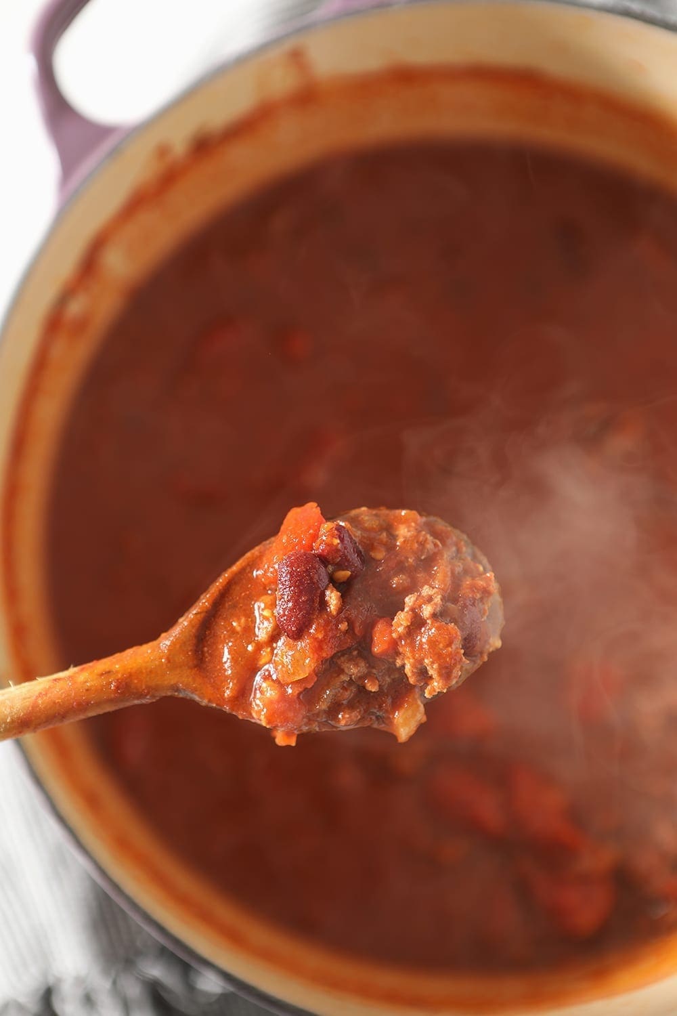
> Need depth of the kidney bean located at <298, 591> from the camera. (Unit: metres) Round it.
about 0.28 metres
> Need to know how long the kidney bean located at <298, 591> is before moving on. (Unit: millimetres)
about 16 millimetres
